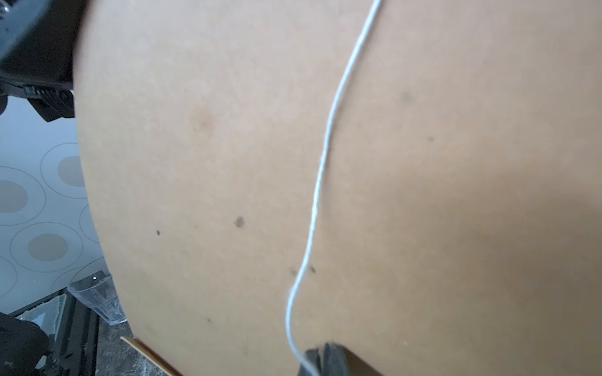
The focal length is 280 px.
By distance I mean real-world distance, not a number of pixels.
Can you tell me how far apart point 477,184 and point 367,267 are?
0.034 m

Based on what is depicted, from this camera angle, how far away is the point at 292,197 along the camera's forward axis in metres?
0.082

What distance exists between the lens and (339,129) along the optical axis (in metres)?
0.068

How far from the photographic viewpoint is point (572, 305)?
4.9 centimetres

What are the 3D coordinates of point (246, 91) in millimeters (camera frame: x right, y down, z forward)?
(-15, -25, 80)

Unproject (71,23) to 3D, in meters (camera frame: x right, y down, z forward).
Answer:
(-0.083, -0.055, 0.111)

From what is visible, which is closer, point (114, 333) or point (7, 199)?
point (114, 333)

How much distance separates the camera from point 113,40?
0.104m

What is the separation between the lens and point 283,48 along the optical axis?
71 millimetres

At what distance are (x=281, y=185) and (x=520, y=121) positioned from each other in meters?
0.058

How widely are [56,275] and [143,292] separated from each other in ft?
2.037

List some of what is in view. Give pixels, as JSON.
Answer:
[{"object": "string", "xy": [325, 151]}]

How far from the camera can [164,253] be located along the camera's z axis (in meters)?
0.131

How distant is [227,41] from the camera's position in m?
0.079

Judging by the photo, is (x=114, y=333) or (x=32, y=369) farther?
(x=114, y=333)

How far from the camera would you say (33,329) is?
34.6cm

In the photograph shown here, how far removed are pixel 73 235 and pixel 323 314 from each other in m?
0.699
